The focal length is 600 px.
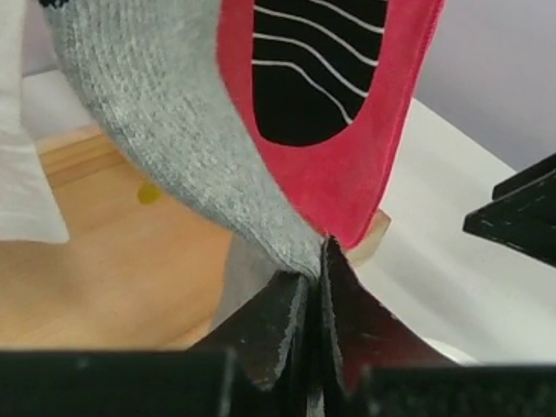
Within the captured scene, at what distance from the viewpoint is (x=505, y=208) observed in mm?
381

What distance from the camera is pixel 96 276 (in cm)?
48.9

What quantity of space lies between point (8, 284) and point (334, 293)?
41.6 cm

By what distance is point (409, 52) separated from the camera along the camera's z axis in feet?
1.355

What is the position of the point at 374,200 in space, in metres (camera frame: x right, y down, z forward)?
(0.078, -0.006, 0.480)

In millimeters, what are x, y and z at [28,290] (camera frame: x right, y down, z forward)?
(-188, 61, 466)

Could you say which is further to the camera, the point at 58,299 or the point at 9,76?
the point at 58,299

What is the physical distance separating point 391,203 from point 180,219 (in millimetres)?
231

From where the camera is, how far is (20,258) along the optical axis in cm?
48.3

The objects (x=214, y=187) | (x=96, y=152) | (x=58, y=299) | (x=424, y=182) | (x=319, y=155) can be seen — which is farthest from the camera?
(x=424, y=182)

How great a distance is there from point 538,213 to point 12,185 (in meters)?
0.302

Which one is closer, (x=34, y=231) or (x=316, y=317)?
(x=316, y=317)

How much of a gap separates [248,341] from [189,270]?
0.432 m

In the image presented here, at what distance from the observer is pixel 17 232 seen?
0.314 meters

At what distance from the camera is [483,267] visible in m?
0.606

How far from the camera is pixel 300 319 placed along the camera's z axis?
0.101 meters

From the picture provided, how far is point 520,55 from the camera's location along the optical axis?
74.4 cm

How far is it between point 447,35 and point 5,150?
673mm

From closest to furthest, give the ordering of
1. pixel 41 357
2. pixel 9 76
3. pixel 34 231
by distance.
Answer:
1. pixel 41 357
2. pixel 9 76
3. pixel 34 231

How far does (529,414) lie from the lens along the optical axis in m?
0.033

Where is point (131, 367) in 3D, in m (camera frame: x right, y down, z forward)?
(-0.009, 0.009, 0.036)

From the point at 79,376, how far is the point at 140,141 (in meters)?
0.078

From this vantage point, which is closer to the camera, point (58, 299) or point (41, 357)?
point (41, 357)
